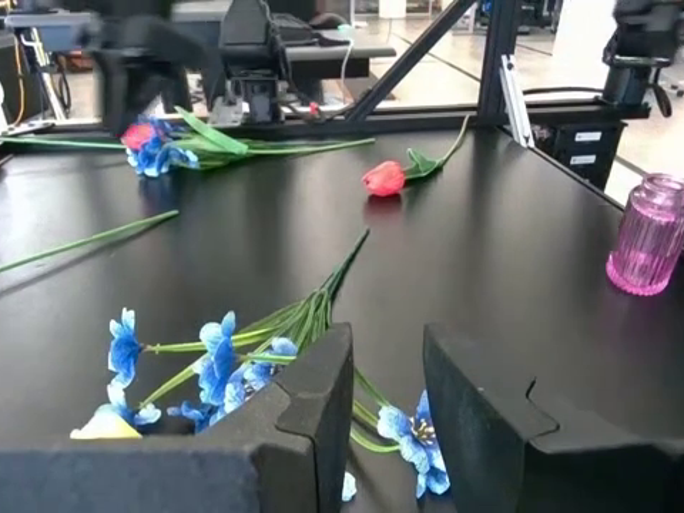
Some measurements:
From the lens, point (107, 369) is about 29.4 cm away.
The segment joining point (13, 204) and point (36, 352) has a length of 28.2 cm.
From the viewpoint of this photo, point (134, 187) is 54.6 cm away.
A straight line from point (93, 318) to point (134, 187) would be 25.0 cm long.
Relative to the camera, point (13, 204) is deeper than point (488, 309) by 16.6 cm.
Taking depth into account, point (488, 309) and point (107, 369) are 26.5 cm apart.
